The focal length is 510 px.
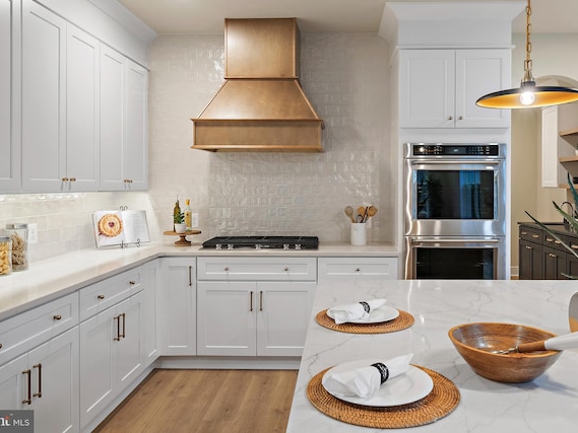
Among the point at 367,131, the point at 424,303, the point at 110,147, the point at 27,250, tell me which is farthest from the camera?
the point at 367,131

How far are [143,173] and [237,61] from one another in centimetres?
122

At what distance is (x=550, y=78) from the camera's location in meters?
4.46

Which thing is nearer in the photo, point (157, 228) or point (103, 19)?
point (103, 19)

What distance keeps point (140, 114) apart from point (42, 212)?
1262mm

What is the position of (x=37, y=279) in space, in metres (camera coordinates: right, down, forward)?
(-1.26, 0.32, 2.56)

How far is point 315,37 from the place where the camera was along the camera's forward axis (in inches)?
172

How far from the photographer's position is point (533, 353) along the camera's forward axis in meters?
1.19

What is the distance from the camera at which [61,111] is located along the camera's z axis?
295cm

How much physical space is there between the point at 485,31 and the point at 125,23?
2.68 m

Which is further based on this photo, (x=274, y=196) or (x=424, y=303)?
(x=274, y=196)

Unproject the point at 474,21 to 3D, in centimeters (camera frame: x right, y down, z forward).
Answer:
(137, -144, 377)

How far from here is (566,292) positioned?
2.19 meters

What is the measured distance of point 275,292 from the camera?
12.5 feet

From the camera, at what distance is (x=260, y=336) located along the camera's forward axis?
383cm

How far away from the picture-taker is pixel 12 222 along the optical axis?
3016 millimetres

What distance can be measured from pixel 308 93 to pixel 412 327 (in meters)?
3.06

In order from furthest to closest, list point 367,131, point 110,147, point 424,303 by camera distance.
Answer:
1. point 367,131
2. point 110,147
3. point 424,303

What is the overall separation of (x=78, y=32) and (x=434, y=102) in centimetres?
249

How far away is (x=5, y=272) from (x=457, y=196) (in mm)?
3007

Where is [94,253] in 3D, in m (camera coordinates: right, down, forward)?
(-1.37, 0.26, 3.61)

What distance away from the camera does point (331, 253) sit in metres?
3.77

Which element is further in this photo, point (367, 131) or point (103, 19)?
point (367, 131)
